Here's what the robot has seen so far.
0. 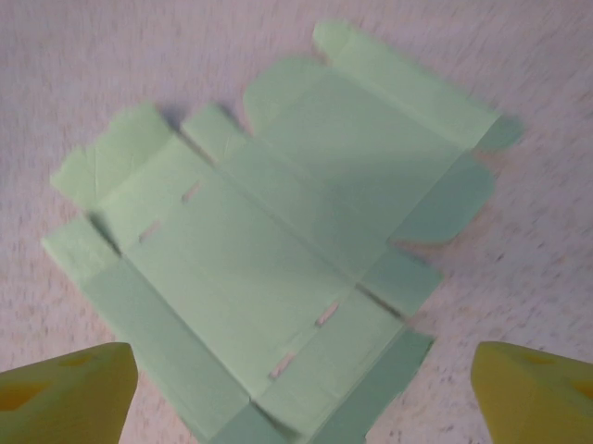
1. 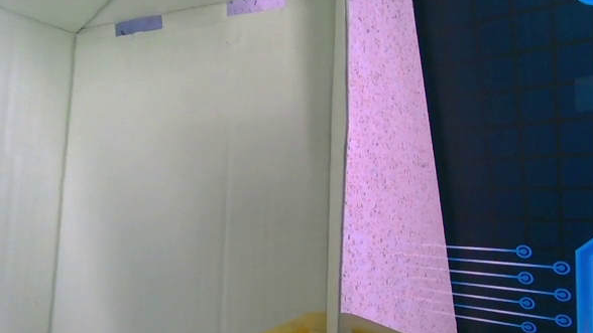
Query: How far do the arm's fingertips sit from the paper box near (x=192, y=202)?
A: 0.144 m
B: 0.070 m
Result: B
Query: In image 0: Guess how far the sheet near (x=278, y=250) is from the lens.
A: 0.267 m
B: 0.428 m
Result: A
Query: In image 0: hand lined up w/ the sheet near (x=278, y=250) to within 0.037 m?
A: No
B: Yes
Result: A
